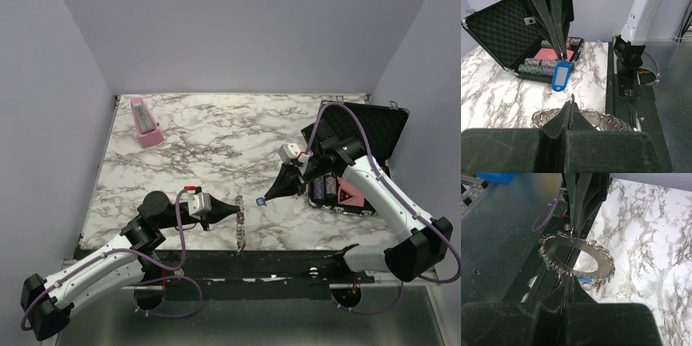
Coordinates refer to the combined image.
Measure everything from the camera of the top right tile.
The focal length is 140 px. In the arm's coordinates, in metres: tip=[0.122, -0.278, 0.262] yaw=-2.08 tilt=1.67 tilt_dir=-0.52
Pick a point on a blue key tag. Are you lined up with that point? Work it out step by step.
Blue key tag: at (560, 76)
Spot straight below the gripper: (585, 172)
Offset right in the picture ≈ -0.015 m
Offset up in the picture ≈ 0.050 m
Picture right, in the arm's axes = (cos(yaw), sin(yaw)) = (cos(-2.08), sin(-2.08)) = (-0.487, -0.873)
Picture up, in the arm's axes = (-sin(yaw), cos(yaw)) = (0.873, -0.487)
Move = offset right × picture right + offset up × picture up = -0.015 × (-0.487, -0.873) + 0.050 × (0.873, -0.487) = (0.051, -0.011) m
Target = tip + move = (0.122, -0.278) + (0.051, -0.011) = (0.173, -0.289) m
Length of the move = √(0.051² + (-0.011)²) = 0.052 m
Lined up (within 0.02 m)? 0.052 ≥ 0.02, so no
